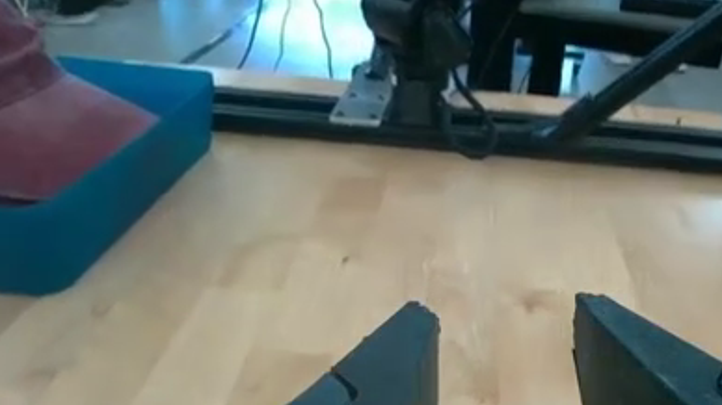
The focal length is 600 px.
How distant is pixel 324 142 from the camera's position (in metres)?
0.593

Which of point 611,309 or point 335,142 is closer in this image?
point 611,309

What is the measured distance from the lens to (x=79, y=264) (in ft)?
1.329

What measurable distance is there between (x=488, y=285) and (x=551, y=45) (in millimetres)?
609

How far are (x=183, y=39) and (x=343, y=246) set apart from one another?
352.5 cm

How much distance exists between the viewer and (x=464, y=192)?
0.510m

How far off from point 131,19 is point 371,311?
13.582 ft

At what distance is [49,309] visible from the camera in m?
0.387

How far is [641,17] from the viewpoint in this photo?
0.799 m

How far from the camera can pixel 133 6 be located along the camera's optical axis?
4349mm

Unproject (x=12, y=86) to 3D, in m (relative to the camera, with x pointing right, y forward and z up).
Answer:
(-0.224, 0.425, 0.076)

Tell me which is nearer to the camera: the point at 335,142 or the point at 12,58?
the point at 12,58

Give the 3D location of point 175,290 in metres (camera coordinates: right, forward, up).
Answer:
(-0.115, 0.401, -0.056)

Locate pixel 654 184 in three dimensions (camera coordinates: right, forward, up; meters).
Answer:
(0.270, 0.524, 0.016)

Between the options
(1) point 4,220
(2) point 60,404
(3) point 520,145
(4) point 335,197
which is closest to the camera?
(2) point 60,404

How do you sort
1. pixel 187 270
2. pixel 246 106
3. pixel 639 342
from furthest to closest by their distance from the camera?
pixel 246 106
pixel 187 270
pixel 639 342

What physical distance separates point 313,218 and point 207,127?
0.516 feet

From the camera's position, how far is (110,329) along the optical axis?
1.218ft

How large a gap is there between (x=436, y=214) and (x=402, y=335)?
396 mm

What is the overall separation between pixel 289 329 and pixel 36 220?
0.506 ft

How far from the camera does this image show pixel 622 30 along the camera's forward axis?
0.812 meters

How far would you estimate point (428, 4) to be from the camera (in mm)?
530
